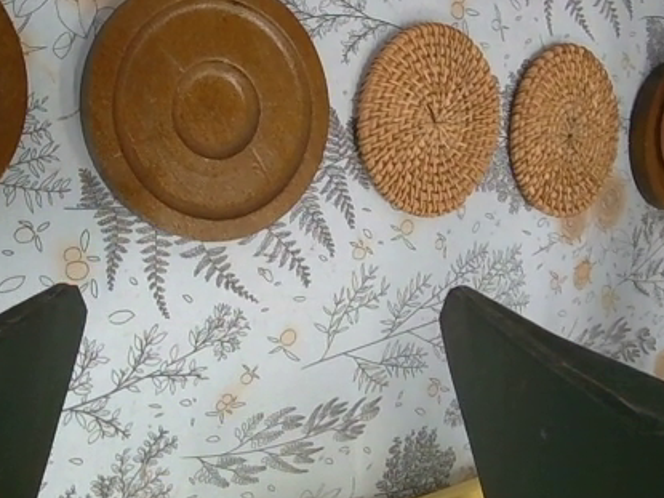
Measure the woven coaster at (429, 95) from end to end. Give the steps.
Actual size ≈ 9.7 cm
Endpoints: (428, 24), (428, 215)
Size in the image = 215 − 24 = 191 px
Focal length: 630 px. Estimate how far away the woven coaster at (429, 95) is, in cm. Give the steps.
Distance = focal length × actual size / size in the image = 630 × 9.7 / 191 = 32.0 cm
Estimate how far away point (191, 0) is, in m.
0.244
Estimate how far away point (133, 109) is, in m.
0.238
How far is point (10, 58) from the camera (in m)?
0.213
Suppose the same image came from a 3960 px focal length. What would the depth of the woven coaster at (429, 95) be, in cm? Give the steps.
Distance = focal length × actual size / size in the image = 3960 × 9.7 / 191 = 201.1 cm
